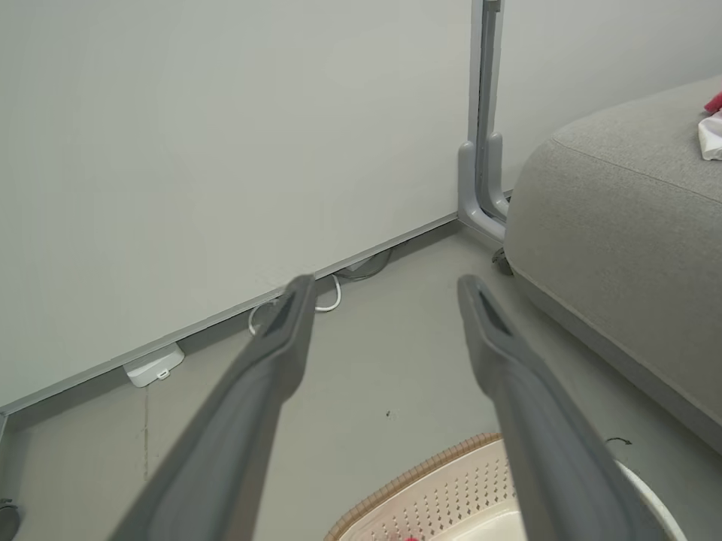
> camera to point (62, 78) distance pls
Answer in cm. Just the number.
44.1
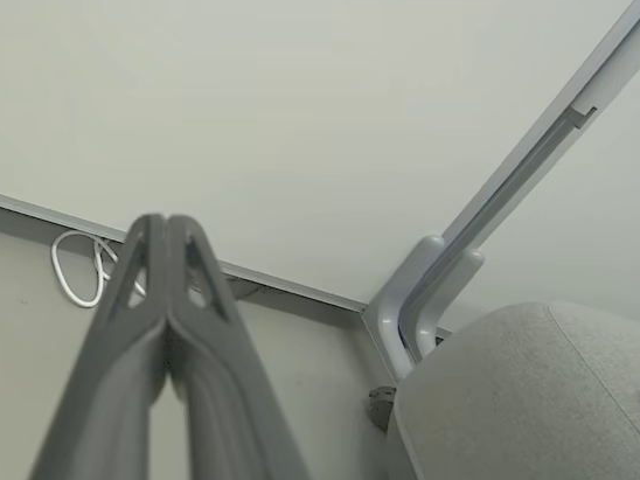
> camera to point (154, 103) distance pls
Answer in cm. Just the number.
69.5
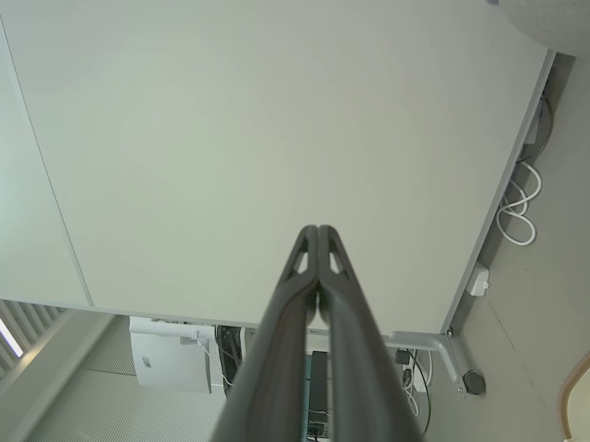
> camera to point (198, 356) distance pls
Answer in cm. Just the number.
125.1
